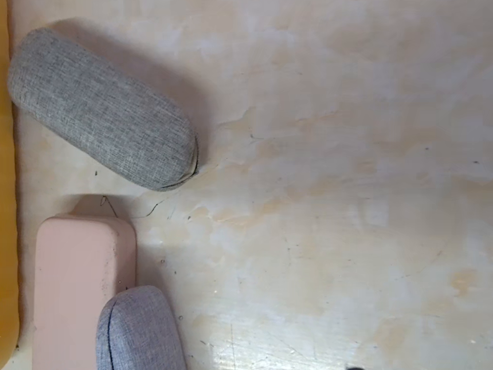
From the pink case @ (85, 250), how far is the grey fabric case @ (95, 106) in centimetres?
9.2

8.4 centimeters of clearance, enough for the grey fabric case @ (95, 106)? Write 1 for yes and 0 for no.
1

